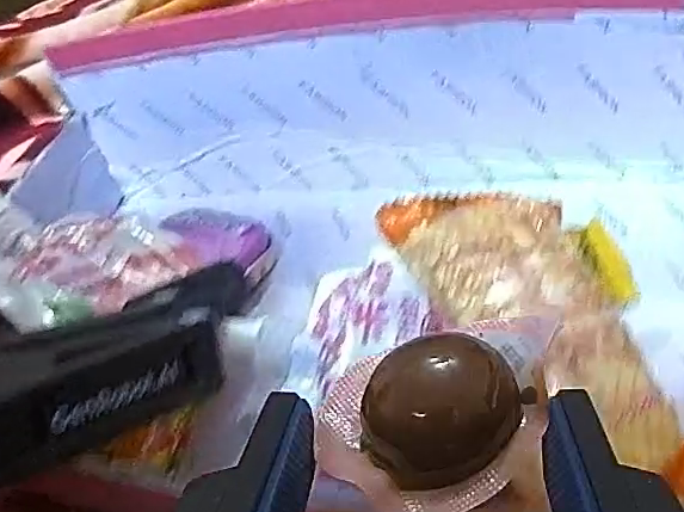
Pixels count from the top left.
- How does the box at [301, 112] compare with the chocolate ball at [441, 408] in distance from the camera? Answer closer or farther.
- farther
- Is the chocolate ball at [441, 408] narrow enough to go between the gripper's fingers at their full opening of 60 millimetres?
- yes
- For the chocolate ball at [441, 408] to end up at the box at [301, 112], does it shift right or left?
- left
